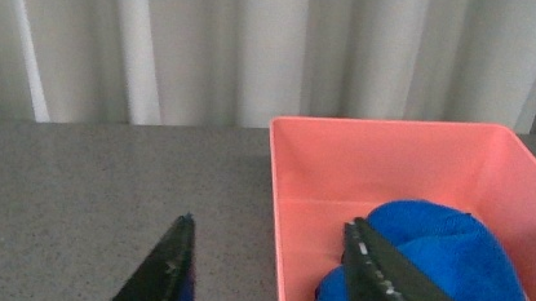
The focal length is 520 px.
To point right at the blue fluffy towel seen at (447,244), the image-frame shift for the gripper is down.
The lateral offset of the blue fluffy towel seen at (447,244) from the gripper fingertips is 165 millimeters to the right.
The distance from the camera to the blue fluffy towel seen at (447,244) comes out to 387 millimeters.
